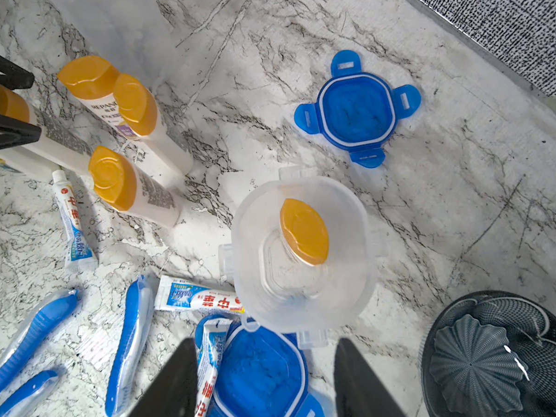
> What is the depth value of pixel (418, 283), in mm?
301 millimetres
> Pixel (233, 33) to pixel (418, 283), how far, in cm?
32.5 centimetres
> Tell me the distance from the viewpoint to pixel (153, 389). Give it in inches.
3.0 inches
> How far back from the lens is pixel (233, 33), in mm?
358 millimetres
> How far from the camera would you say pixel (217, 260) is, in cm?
30.9 centimetres
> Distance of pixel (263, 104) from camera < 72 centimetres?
yes
